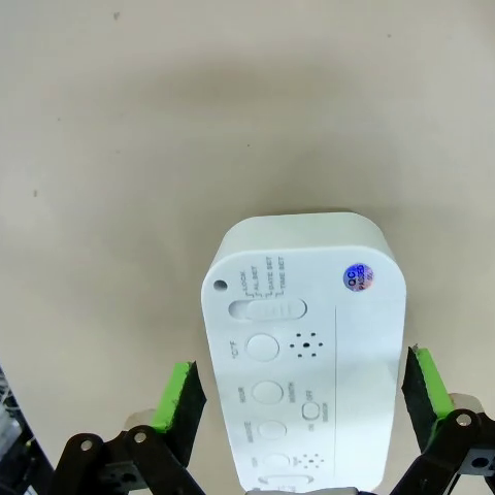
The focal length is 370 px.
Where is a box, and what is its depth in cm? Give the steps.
Location: (302, 330)
Edge pixels: (212, 355), (401, 349)
Apparent span = √((401 - 212)² + (355 - 349)²) = 189 px
Real span ≈ 6.9 cm
Depth = focal length × real span / apparent span = 370 × 6.9 / 189 = 13.5 cm
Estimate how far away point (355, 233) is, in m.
0.126
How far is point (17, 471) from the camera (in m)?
1.132
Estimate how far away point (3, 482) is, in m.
1.056
